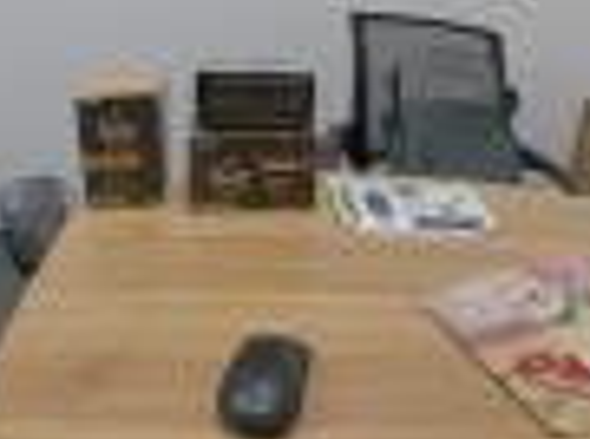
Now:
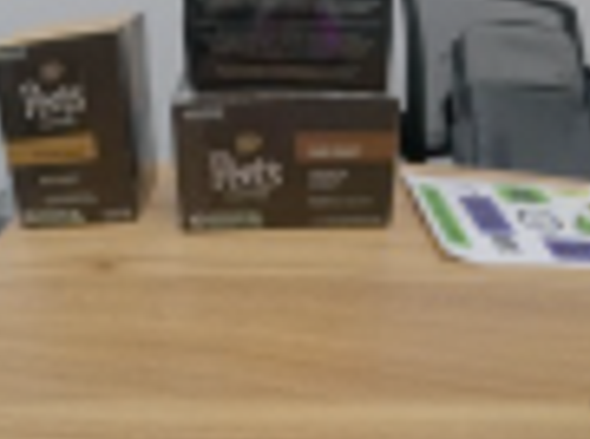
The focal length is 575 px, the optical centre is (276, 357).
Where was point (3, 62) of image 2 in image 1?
[85, 106]
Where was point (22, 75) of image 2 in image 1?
[97, 115]
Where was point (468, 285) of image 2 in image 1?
[356, 242]
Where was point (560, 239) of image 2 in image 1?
[424, 216]
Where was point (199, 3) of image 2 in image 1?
[205, 80]
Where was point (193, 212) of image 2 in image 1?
[198, 200]
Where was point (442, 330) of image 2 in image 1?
[335, 263]
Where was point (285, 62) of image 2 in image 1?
[253, 115]
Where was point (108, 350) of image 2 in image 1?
[156, 271]
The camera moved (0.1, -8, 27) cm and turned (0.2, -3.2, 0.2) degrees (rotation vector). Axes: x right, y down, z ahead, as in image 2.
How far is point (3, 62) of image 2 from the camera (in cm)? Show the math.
Match in image 1: (85, 106)
Lens distortion: too large to triangulate
Estimated depth ≈ 31.2 cm
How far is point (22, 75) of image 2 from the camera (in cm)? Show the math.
Match in image 1: (97, 115)
Lens distortion: too large to triangulate
Estimated depth ≈ 32.0 cm
